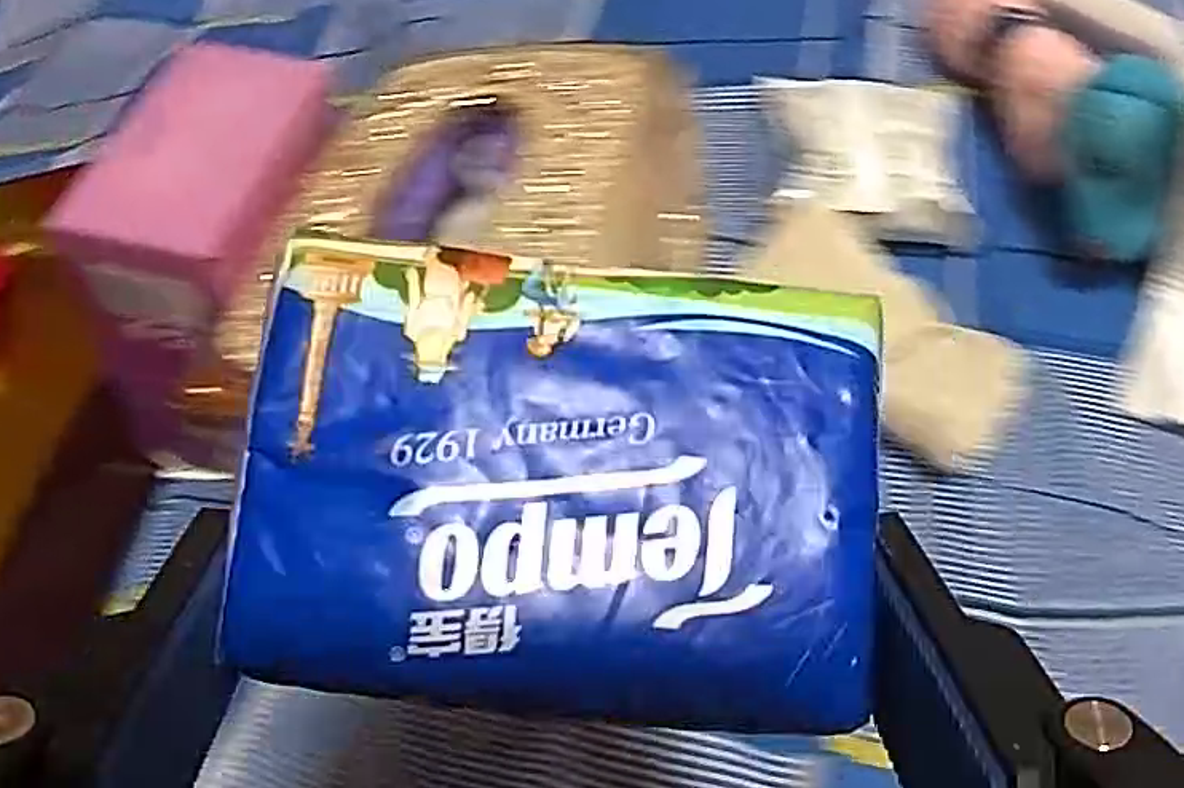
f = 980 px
Query: For someone standing in front of the camera and facing it, is the pink box seen at (176, 203) to their right or left?
Result: Right.
Query: If the hand sits mid-frame, which side of it, left or right, has less room to spare because of the pink box seen at (176, 203)?
Result: Left.
